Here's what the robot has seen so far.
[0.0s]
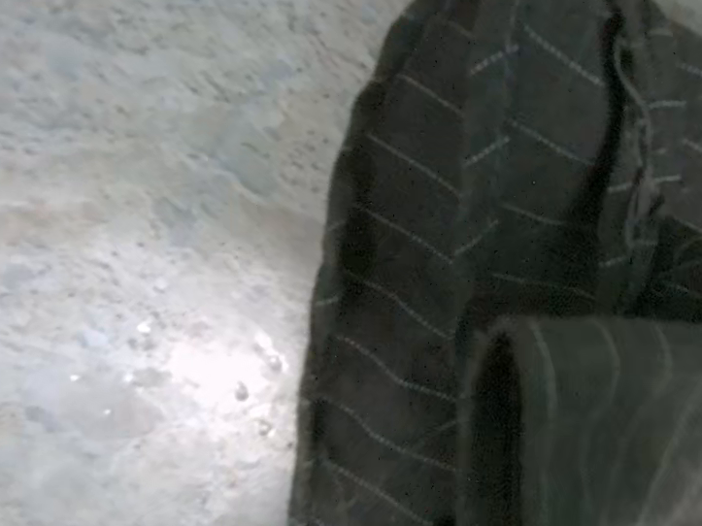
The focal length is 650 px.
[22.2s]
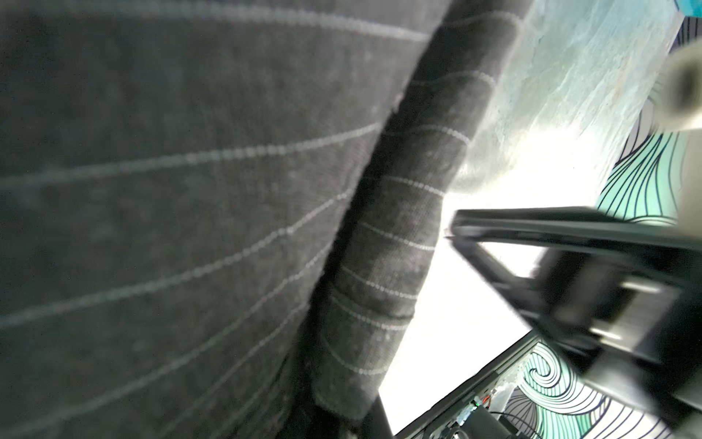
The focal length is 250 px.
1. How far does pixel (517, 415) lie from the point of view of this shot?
602 mm
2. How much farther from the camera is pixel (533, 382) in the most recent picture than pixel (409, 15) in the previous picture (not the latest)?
460 mm
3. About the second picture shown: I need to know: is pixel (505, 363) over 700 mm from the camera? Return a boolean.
False
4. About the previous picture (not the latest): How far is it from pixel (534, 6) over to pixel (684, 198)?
42 mm
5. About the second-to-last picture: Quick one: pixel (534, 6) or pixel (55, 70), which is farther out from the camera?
Pixel (55, 70)
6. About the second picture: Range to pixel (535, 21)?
172 mm
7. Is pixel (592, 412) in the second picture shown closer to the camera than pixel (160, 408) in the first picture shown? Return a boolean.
False
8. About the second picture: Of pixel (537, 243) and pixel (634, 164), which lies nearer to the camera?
Pixel (537, 243)
